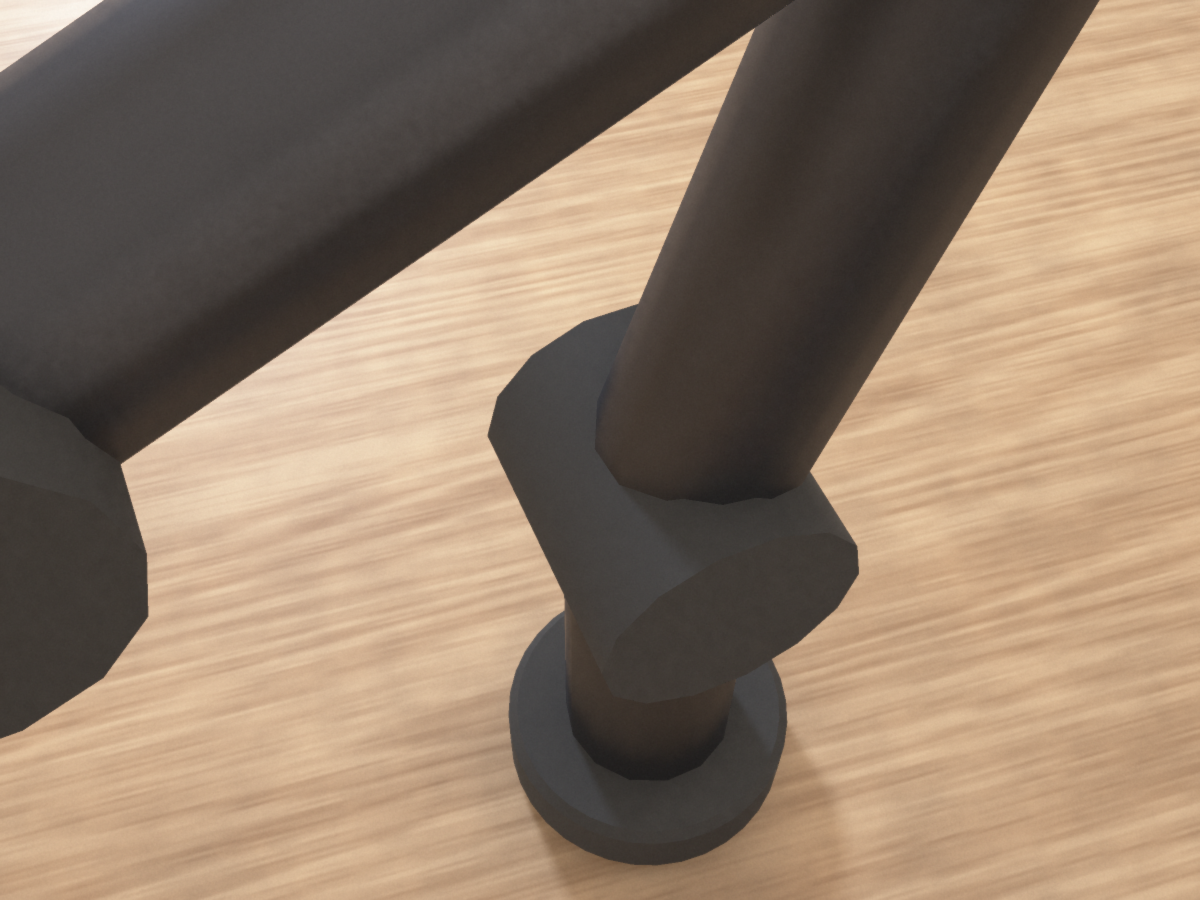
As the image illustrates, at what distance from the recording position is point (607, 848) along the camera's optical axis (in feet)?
1.963

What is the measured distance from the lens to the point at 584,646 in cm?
52.8

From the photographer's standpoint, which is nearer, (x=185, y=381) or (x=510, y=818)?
(x=185, y=381)

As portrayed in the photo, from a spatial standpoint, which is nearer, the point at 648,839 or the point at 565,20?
the point at 565,20

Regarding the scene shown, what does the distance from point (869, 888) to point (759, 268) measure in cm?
34.5

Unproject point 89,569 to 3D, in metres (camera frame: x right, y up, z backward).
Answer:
(-0.093, -0.022, -0.256)

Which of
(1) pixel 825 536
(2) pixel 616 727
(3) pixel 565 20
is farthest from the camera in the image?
(2) pixel 616 727

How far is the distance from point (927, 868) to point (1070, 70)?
55.6 centimetres

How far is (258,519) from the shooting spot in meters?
0.713

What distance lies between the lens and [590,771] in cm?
60.0

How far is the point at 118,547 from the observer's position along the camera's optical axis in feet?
0.834

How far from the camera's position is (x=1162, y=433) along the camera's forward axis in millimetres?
751

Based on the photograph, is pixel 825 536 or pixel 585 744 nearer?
pixel 825 536

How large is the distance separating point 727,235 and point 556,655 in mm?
305

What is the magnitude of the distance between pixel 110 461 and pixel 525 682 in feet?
1.239

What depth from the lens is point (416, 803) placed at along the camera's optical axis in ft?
2.058

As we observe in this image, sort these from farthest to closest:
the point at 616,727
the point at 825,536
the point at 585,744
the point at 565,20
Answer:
1. the point at 585,744
2. the point at 616,727
3. the point at 825,536
4. the point at 565,20

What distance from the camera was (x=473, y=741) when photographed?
645 mm

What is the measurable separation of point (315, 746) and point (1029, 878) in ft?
1.060

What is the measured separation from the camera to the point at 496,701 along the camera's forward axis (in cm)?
65.6

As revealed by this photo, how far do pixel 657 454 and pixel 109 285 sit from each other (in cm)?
21.3

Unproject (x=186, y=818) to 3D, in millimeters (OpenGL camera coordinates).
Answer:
(-183, -163, -622)

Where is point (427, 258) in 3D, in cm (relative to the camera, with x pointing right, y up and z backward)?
(-10.1, 11.2, -81.8)
